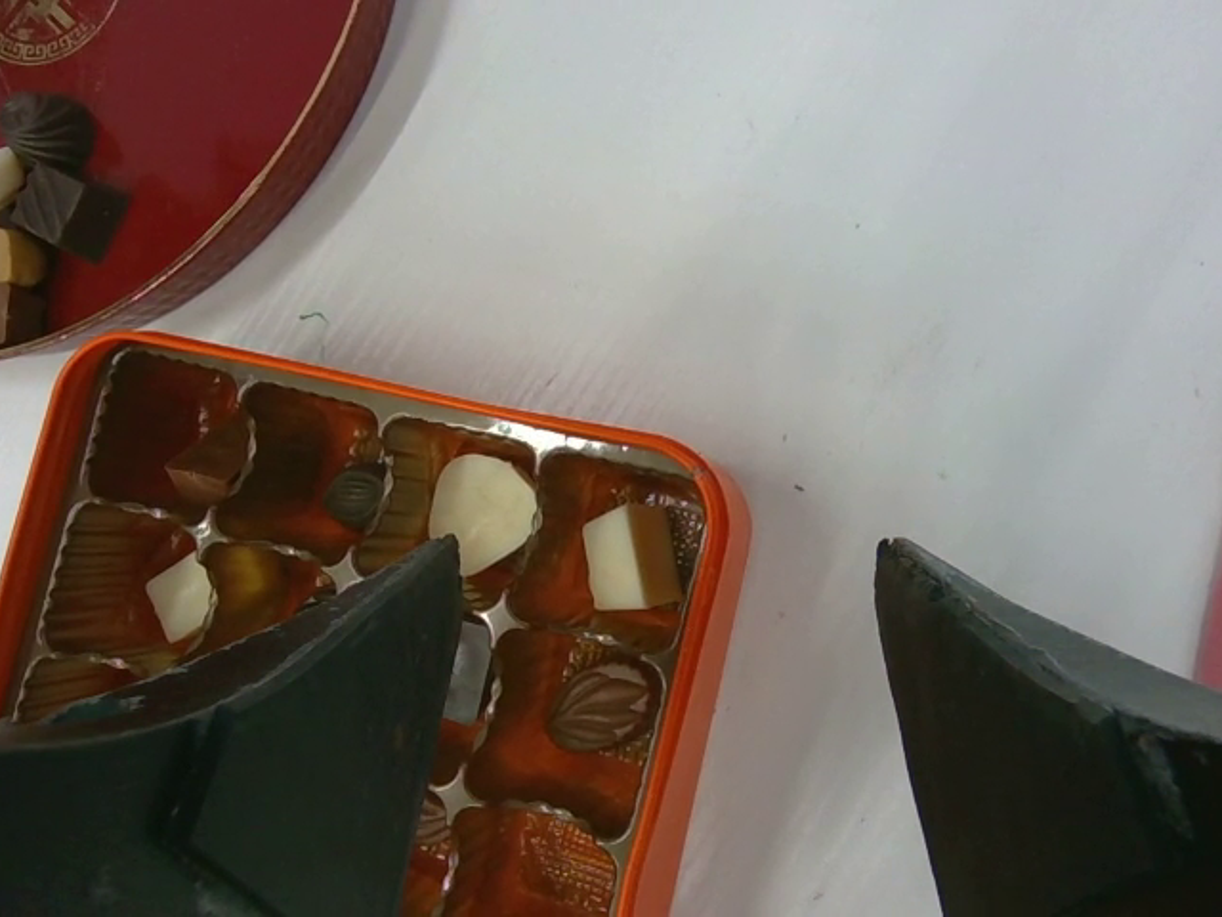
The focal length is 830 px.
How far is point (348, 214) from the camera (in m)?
0.270
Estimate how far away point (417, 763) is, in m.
0.121
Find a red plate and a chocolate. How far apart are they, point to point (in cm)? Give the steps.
Red plate: pixel (220, 85), depth ≈ 28.0 cm
Chocolate: pixel (67, 209), depth ≈ 26.9 cm
Gap in the image plane ≈ 6.4 cm
Depth gap = 28.0 - 26.9 = 1.1 cm
Distance = √(gap in the image plane² + depth gap²) = √(6.4² + 1.1²) = 6.5 cm
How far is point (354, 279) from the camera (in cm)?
26.8
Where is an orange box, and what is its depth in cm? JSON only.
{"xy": [646, 849], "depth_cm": 19.1}
